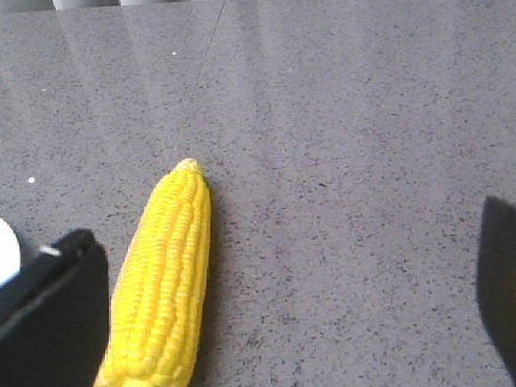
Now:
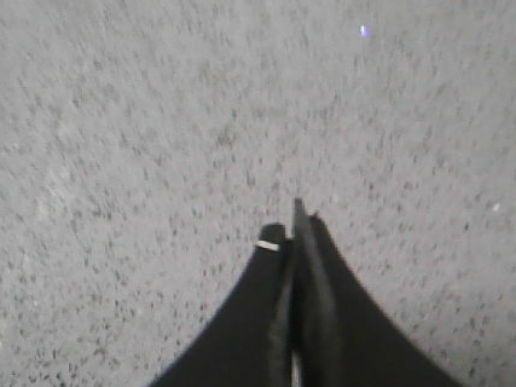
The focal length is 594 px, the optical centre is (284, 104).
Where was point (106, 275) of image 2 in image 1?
out of view
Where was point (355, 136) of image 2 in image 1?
[363, 344]
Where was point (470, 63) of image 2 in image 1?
[458, 286]
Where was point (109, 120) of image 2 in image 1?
hidden
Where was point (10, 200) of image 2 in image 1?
hidden
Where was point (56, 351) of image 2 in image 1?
out of view
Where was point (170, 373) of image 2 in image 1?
on the gripper
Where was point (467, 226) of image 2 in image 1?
out of view
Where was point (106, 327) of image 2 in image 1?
out of view
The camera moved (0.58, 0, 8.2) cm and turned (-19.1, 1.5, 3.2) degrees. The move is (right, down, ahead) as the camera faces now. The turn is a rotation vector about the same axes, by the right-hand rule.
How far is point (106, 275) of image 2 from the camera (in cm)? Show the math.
Same point in image 1: out of view, so can't triangulate
Depth ~ 24.5 cm
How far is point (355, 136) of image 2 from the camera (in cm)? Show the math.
Same point in image 1: (363, 344)
Lens distortion: small
Without the rotation = (363, 344) rotated by (19.1, -1.5, -3.2) degrees = (349, 130)
Parallax in x = 349 - 355 = -6 px, too small to triangulate
Depth ~ 27.2 cm
